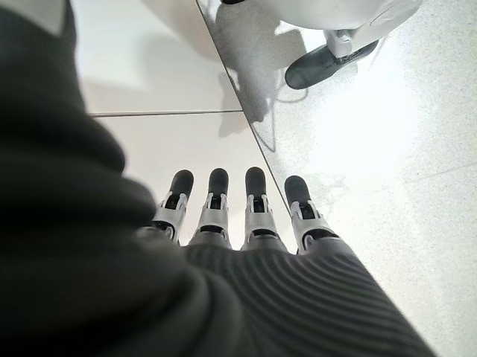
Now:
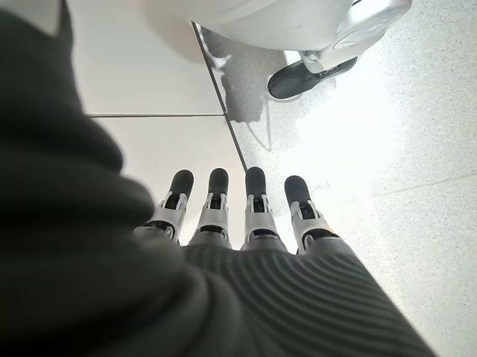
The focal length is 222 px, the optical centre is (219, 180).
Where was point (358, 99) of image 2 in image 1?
[382, 82]
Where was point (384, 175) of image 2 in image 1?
[416, 159]
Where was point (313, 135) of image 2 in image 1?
[336, 124]
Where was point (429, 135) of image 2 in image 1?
[461, 114]
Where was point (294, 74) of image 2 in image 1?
[313, 61]
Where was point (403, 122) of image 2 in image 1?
[433, 102]
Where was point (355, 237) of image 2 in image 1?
[388, 227]
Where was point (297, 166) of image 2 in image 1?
[321, 157]
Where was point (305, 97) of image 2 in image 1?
[325, 86]
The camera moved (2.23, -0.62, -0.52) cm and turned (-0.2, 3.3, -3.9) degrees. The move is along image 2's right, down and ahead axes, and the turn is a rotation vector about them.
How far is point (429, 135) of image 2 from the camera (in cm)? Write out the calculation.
In image 1: (461, 114)
Lens distortion: too large to triangulate
Estimated depth ≈ 45.7 cm
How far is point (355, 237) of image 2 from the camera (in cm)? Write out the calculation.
In image 1: (388, 227)
Lens distortion: small
Corrected for the turn = (388, 227) rotated by (0.2, -3.3, 3.9) degrees = (365, 235)
Shift in x = 365 - 355 = 10 px
Pixels from centre = 365 - 219 = 146 px
Depth = (focal length * move right - pixels from centre * move ahead) / shift = (222 * 2.23 - 146 * (-0.52)) / 10 = (495.06 - (-75.92)) / 10 = 570.98 / 10 = 57.1 cm
